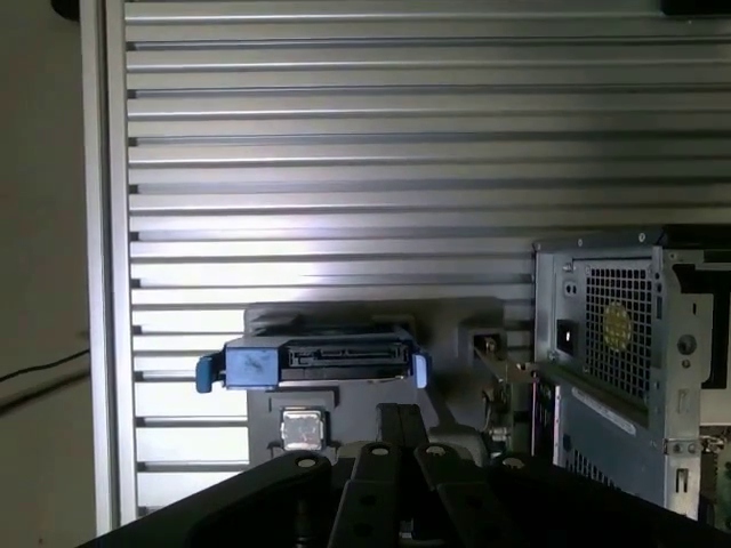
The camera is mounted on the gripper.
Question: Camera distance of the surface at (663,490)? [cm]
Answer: Maybe 21.3 cm.

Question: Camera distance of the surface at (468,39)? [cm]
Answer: Maybe 37.3 cm.

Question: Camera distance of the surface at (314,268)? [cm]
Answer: Maybe 38.0 cm.

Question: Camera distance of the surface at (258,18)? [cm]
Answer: Maybe 37.3 cm.

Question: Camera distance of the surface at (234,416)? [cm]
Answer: Maybe 38.5 cm.

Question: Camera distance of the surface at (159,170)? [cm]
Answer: Maybe 37.9 cm.

